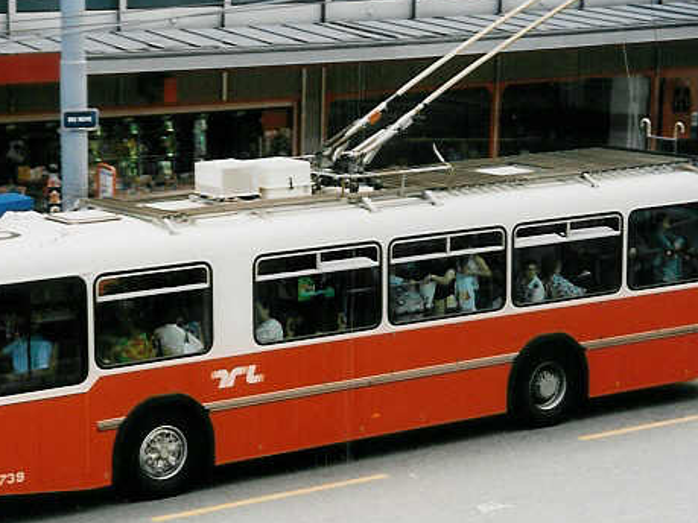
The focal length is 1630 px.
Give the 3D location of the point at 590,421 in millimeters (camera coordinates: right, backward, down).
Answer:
(2596, -17628, 1725)

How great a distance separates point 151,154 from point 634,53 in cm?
1011

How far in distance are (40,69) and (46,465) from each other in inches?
354

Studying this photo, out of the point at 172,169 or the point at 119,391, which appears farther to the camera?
the point at 172,169

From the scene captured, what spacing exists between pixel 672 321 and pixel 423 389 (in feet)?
11.5

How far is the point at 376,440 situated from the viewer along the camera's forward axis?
55.4 ft

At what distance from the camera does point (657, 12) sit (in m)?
29.1

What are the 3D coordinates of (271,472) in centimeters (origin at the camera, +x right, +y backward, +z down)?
(-74, -1558, 202)

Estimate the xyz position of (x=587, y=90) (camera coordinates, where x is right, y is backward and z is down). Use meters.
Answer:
(4.40, -30.34, -3.16)

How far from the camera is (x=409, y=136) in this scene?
28290 mm

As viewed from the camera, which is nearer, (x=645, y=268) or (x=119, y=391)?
(x=119, y=391)

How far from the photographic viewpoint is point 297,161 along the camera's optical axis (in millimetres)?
16006

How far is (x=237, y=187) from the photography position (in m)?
15.7

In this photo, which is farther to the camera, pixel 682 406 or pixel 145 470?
pixel 682 406

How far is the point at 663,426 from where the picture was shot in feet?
57.4

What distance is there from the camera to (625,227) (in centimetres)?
1748

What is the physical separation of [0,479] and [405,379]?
4347mm

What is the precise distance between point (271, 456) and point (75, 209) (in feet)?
10.3

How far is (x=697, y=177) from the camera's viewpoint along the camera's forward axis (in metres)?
18.2

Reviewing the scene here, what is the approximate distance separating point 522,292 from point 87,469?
5132 millimetres

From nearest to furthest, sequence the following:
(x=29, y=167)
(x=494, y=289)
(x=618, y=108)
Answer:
(x=494, y=289) < (x=29, y=167) < (x=618, y=108)

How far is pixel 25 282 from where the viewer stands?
525 inches

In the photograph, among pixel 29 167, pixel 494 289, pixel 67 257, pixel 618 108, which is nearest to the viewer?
pixel 67 257
